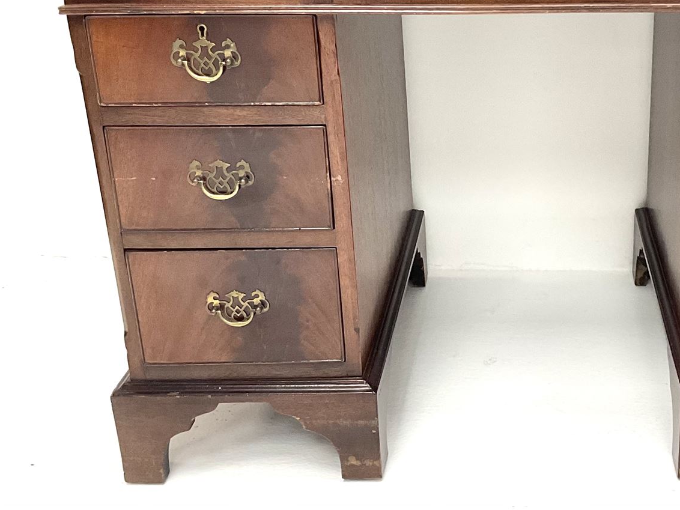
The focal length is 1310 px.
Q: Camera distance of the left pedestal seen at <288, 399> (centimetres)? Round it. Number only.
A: 160
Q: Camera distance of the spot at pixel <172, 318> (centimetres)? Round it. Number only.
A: 157
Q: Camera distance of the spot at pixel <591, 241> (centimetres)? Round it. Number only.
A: 215
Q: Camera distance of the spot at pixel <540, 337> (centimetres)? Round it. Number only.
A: 196
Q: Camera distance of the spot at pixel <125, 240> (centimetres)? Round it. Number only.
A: 153
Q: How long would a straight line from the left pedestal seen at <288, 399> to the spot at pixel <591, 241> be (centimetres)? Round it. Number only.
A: 70
